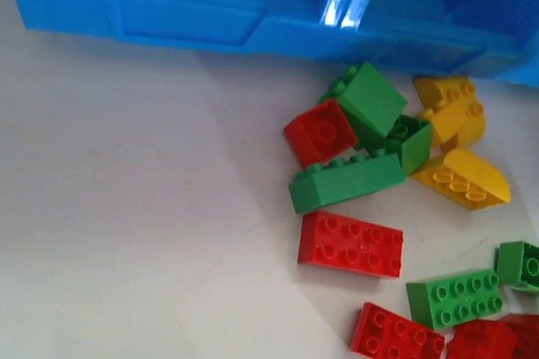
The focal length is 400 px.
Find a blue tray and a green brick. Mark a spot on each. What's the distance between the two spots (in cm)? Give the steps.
Blue tray: pixel (489, 35), depth ~ 25.1 cm
Green brick: pixel (451, 300), depth ~ 26.3 cm
Offset in the image plane ~ 17.2 cm
Depth offset = 26.3 - 25.1 = 1.2 cm
Total distance = sqrt(offset in the image plane**2 + depth offset**2) = sqrt(17.2**2 + 1.2**2) = 17.2 cm
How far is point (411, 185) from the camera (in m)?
0.29
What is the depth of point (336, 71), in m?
0.28
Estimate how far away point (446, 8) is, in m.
0.31
